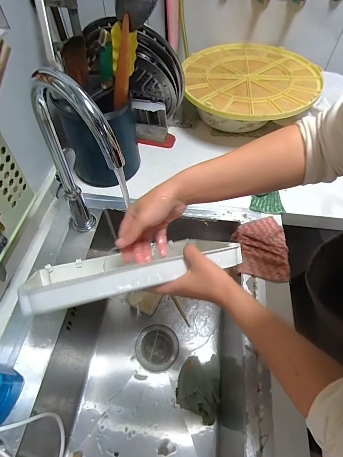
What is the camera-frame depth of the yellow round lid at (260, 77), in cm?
77.6
